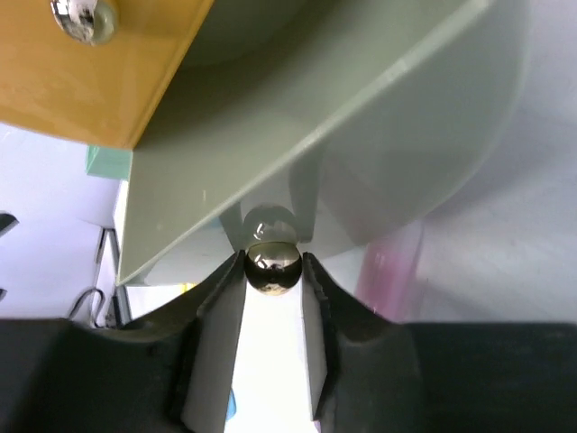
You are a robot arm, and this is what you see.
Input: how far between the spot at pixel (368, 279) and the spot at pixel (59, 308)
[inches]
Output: 37.3 inches
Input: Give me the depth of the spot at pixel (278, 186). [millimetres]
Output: 102 millimetres
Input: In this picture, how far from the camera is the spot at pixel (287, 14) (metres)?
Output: 0.185 metres
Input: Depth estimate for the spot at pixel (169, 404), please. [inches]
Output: 2.4 inches
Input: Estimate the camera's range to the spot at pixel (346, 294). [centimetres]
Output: 9.9 centimetres
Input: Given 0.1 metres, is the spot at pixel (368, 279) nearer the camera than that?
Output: nope
